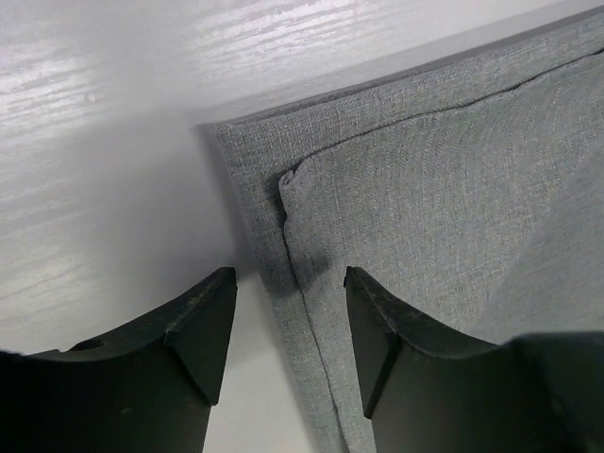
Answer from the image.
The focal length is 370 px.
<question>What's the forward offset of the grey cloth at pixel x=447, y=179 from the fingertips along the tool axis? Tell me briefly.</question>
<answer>I'd say 4.6 centimeters.</answer>
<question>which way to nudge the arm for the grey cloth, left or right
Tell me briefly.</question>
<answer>Pretty sure it's right.</answer>
